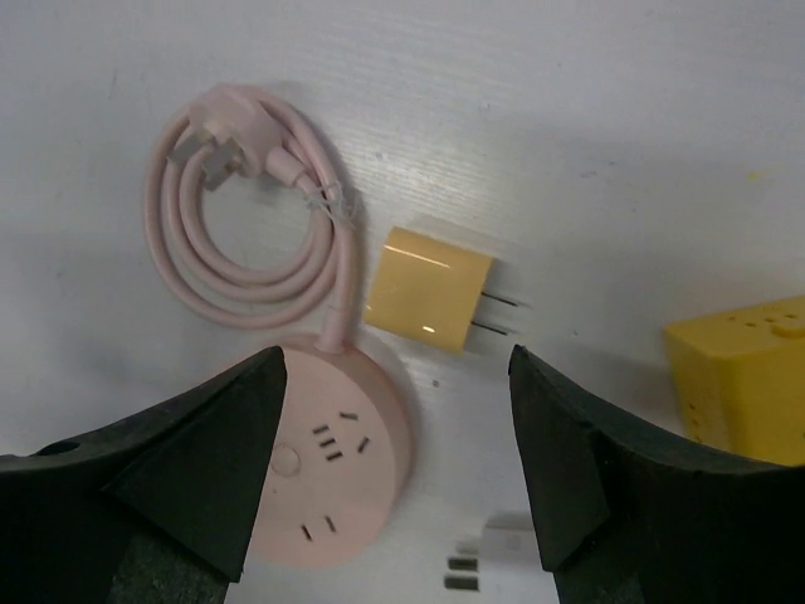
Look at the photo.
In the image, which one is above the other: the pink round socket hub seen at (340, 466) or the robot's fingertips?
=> The robot's fingertips.
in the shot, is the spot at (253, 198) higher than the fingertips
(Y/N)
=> Y.
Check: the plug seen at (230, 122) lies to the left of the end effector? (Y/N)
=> Y.
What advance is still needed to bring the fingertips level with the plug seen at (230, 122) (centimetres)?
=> 9.2 cm.
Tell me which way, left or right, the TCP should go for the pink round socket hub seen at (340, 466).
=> Left.
